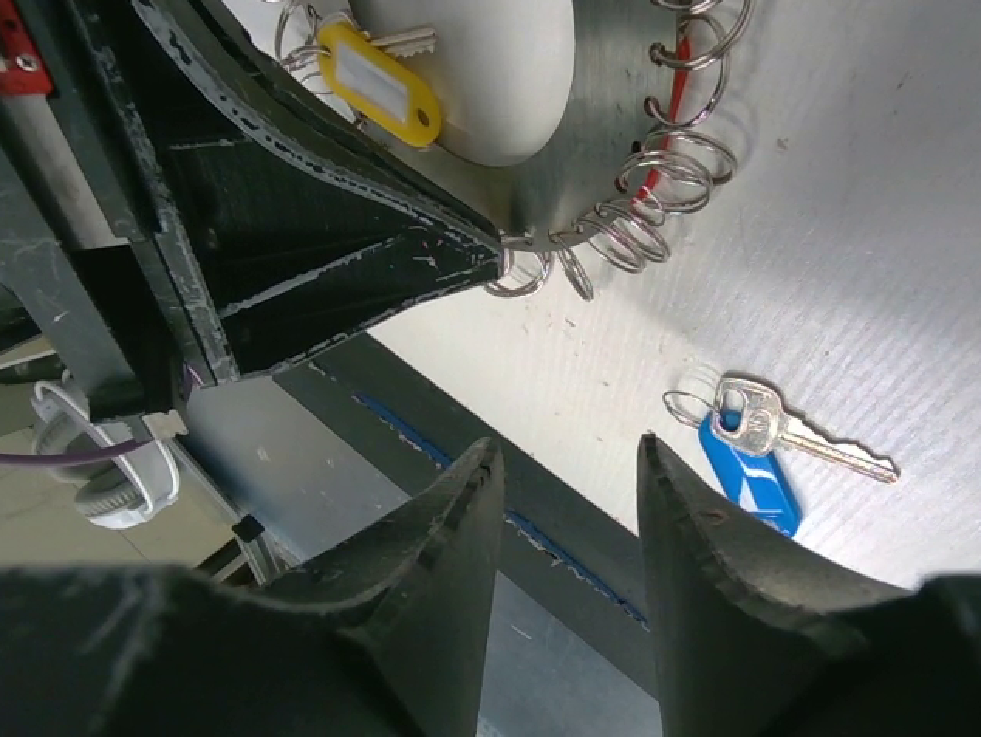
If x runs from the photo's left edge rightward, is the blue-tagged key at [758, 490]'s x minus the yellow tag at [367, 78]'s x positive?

Yes.

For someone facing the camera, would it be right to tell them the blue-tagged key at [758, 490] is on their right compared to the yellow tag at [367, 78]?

No.

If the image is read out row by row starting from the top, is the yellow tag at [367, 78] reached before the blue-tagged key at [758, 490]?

Yes.

